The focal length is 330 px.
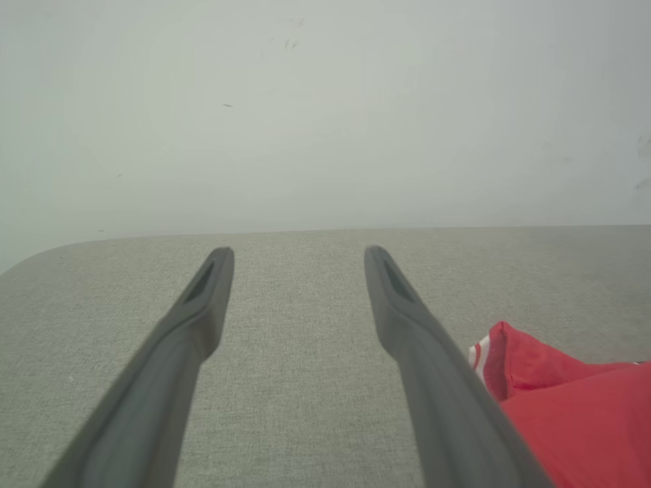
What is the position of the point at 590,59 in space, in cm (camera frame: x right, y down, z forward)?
(46.9, -32.7, 57.6)

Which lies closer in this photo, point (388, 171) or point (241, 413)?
point (241, 413)

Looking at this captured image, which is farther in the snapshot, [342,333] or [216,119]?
[216,119]

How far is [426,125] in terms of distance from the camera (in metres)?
0.599

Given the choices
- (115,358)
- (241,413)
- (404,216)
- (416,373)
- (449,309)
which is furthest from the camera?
(404,216)

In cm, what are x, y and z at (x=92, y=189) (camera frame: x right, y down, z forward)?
(-43.5, -10.2, 59.3)

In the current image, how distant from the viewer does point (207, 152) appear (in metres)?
0.581

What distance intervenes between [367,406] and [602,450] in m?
0.130

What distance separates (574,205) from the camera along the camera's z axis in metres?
0.712

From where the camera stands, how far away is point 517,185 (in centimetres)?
67.7

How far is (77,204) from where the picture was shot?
0.604 m

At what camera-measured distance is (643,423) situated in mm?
179

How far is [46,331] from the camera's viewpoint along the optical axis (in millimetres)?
290

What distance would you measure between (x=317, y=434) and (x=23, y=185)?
27.67 inches

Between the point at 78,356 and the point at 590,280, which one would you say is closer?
the point at 78,356

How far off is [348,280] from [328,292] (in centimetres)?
3.2

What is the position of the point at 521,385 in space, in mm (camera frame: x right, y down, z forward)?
(127, 92, 222)

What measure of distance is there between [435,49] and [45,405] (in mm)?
665

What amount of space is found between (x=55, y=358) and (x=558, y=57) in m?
0.818

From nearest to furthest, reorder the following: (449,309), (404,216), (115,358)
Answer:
(115,358) < (449,309) < (404,216)

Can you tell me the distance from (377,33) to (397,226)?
0.349 metres

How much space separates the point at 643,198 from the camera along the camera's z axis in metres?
0.722

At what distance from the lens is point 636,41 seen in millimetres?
567
